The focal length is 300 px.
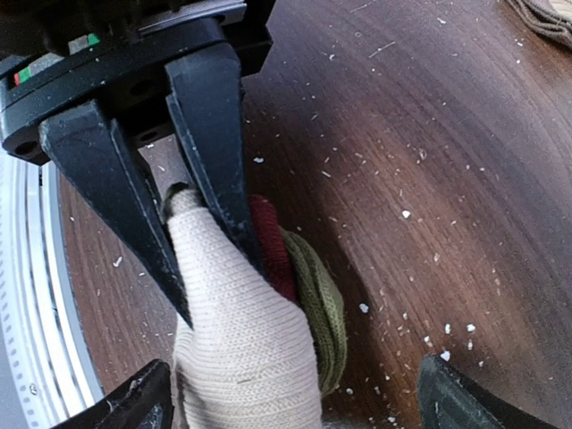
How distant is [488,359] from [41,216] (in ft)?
1.010

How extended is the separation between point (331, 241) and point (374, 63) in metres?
0.094

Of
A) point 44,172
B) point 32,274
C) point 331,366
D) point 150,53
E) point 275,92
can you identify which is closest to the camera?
point 150,53

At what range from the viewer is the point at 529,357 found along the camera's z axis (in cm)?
8.9

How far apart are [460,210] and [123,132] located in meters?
0.124

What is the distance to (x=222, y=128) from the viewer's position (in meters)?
0.077

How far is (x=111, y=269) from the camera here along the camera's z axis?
157mm

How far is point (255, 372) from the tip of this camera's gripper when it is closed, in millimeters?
25

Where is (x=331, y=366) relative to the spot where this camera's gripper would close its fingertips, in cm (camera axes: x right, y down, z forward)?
(1.3, 0.1, 0.8)

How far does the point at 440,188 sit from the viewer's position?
11.7cm

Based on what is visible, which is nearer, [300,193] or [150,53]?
[150,53]

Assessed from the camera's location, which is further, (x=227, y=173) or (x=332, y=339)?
(x=332, y=339)

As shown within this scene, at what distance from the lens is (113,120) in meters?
0.067

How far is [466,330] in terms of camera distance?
0.101 meters

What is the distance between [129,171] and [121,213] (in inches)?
0.45

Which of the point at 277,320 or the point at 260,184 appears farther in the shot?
the point at 260,184

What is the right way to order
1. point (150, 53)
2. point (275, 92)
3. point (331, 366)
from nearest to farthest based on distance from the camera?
point (150, 53) → point (331, 366) → point (275, 92)

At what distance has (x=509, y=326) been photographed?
0.095 meters

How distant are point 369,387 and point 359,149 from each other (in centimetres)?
10.2

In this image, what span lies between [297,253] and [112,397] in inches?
3.14

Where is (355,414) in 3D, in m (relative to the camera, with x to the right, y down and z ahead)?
(0.027, 0.084, 0.105)

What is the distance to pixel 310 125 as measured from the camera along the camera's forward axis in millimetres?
140

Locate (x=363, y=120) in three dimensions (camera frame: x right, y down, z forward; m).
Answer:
(0.034, -0.043, 0.134)

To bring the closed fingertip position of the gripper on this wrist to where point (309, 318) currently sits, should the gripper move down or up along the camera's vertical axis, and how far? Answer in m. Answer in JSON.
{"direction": "up", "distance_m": 0.017}

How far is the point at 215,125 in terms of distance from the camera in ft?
0.250

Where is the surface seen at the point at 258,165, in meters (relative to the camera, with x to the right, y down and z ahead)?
(-0.015, -0.022, 0.143)

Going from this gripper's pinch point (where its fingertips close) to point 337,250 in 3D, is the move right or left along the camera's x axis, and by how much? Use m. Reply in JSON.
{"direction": "right", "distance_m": 0.018}
